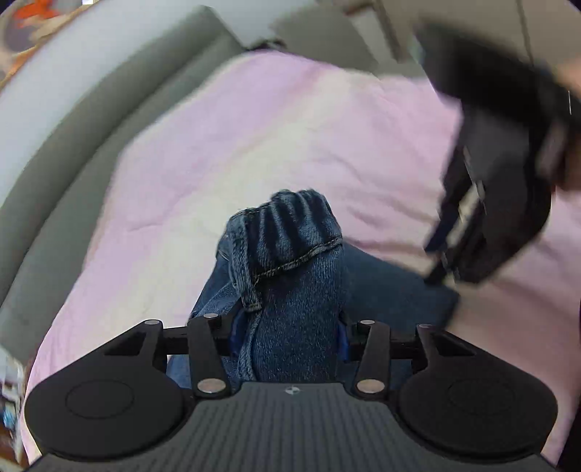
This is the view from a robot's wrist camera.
- Measured from the camera, is the spot at (415, 86) farther than the spot at (226, 122)?
Options: Yes | No
- No
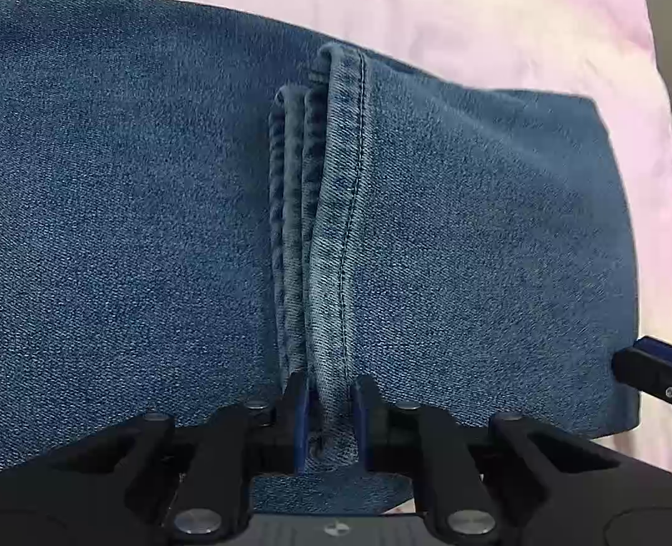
- Measured from the camera, is the spot at (221, 40) farther than the spot at (667, 311)?
Options: Yes | No
- No
